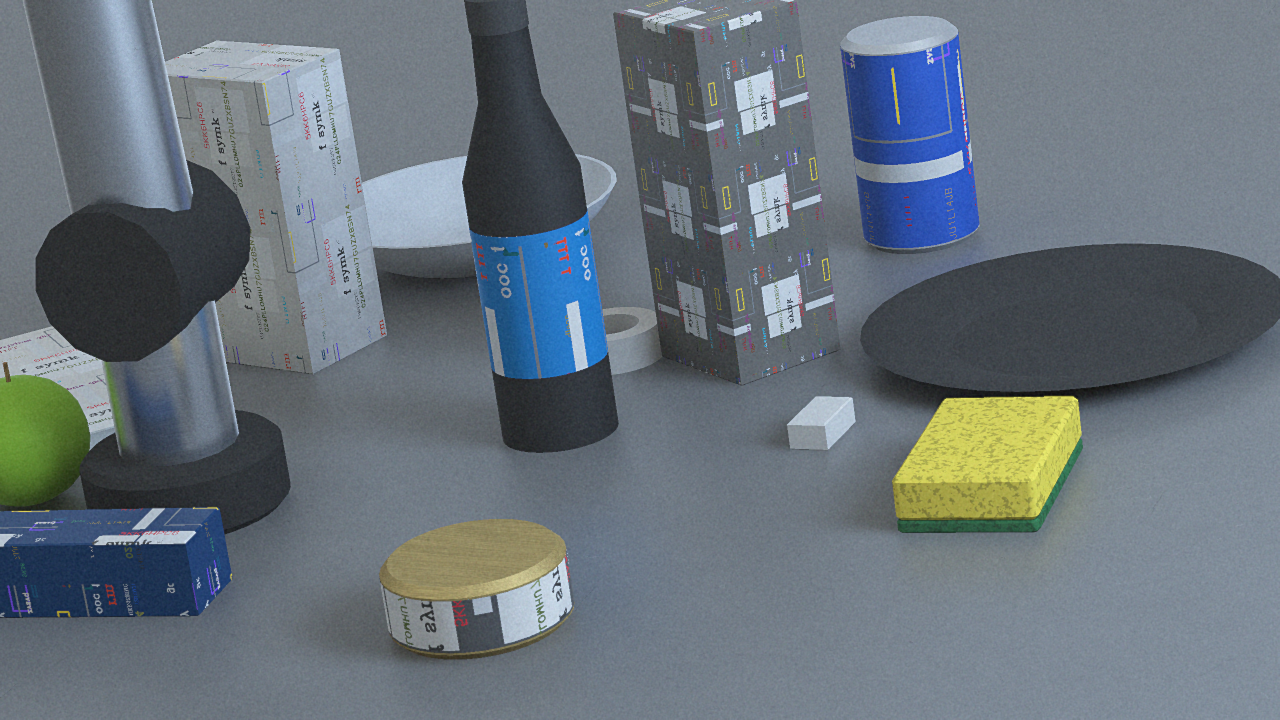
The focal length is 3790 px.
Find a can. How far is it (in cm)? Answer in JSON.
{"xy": [477, 589], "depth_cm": 166.6}
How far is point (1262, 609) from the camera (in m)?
1.614
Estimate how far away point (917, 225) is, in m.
2.118
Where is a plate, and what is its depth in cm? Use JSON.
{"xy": [1073, 317], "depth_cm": 198.1}
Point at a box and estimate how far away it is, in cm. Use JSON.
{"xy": [728, 184], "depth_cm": 193.1}
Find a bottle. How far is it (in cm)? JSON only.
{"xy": [532, 249], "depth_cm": 187.4}
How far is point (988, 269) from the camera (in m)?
2.045
